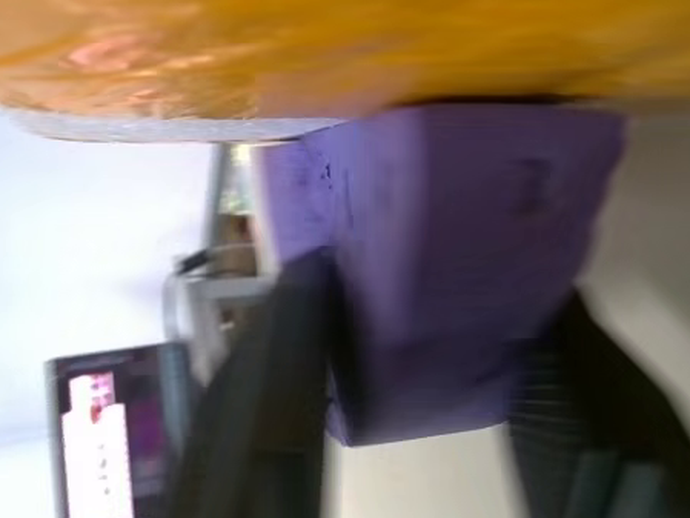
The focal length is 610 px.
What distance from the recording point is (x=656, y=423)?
0.06 meters

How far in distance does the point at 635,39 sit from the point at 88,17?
0.05 meters

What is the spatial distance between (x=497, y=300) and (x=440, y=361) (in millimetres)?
10

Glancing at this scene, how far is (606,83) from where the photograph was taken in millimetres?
61

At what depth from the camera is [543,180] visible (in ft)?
0.20

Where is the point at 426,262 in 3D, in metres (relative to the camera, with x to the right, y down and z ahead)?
(0.008, 0.000, 0.062)

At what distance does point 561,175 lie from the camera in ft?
0.20

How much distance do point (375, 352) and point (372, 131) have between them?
0.03 m

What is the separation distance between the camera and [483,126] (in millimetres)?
56

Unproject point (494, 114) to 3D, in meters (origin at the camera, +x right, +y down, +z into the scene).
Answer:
(0.014, -0.014, 0.056)

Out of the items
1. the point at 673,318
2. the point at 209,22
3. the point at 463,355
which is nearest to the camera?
the point at 209,22

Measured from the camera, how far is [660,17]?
0.159ft

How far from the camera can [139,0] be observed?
0.136 feet

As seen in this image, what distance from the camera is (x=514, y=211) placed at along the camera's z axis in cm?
6.0

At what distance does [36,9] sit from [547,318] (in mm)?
59

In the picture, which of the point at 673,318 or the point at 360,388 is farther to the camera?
the point at 673,318

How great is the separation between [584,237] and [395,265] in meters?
0.02

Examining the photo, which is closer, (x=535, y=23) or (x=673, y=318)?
(x=535, y=23)

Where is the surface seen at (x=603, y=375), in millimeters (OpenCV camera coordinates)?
(28, 13, 66)

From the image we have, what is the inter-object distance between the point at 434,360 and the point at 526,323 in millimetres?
11

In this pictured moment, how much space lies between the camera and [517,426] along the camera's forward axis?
0.252 feet

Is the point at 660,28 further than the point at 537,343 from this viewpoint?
No

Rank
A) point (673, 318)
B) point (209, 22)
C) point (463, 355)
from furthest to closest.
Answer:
point (673, 318) > point (463, 355) > point (209, 22)
